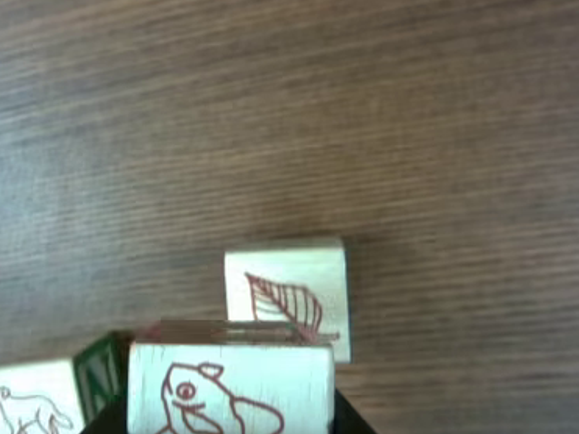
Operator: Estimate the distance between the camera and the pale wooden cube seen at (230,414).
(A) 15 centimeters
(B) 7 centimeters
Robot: B
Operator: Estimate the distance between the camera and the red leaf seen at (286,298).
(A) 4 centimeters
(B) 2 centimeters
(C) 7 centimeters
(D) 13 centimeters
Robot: D
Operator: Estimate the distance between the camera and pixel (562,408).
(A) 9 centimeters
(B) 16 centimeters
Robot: B
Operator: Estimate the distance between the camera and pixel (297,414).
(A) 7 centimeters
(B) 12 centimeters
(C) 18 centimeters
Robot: A
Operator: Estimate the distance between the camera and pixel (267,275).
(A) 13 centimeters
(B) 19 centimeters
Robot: A
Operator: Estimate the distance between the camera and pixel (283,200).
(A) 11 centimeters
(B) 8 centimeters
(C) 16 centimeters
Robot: C
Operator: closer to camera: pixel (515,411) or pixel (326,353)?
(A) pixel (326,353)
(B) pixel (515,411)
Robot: A
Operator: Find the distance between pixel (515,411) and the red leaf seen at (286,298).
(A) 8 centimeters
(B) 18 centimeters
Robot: A
